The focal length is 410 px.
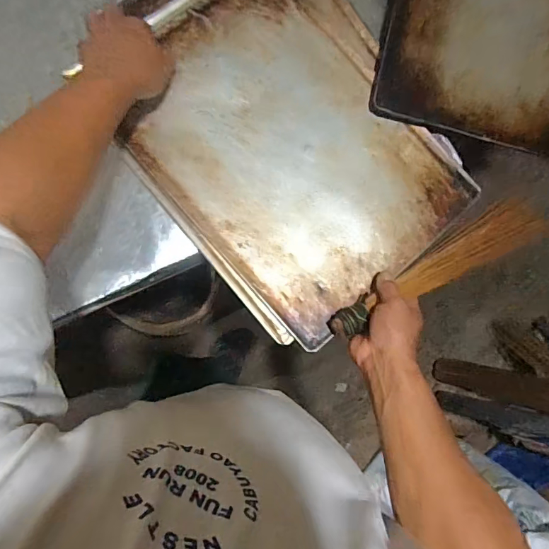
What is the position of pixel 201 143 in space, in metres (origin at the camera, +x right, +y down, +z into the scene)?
(-0.096, -0.172, 0.542)

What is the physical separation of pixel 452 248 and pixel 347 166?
0.589 ft

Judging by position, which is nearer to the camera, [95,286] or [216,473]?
[216,473]

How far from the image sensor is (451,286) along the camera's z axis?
4.888 ft

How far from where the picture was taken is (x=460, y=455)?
1.296 ft

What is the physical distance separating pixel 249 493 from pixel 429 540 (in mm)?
243

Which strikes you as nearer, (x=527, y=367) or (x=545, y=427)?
(x=545, y=427)

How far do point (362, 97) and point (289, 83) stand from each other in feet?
0.342

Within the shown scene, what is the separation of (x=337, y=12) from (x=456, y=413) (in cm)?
135.3

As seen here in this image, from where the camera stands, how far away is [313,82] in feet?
1.873

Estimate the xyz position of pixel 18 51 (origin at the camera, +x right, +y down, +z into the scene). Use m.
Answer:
(-0.328, -0.285, 0.525)

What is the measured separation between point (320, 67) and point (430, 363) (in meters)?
1.217

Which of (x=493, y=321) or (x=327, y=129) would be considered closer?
(x=327, y=129)

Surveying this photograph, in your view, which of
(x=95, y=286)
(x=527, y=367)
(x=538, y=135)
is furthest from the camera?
(x=527, y=367)

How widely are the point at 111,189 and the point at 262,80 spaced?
0.251m

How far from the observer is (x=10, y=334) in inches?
8.64

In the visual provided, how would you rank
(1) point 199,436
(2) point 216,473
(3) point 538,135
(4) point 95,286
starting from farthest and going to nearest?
(3) point 538,135 → (4) point 95,286 → (1) point 199,436 → (2) point 216,473

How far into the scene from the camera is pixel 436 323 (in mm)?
1505

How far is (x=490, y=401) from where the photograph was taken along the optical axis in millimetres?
1342

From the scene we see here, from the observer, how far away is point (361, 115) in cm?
57.1

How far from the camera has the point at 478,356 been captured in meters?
1.471

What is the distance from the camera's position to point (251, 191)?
54.3cm

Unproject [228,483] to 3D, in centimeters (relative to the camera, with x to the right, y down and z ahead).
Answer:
(-2.5, 11.1, 21.5)
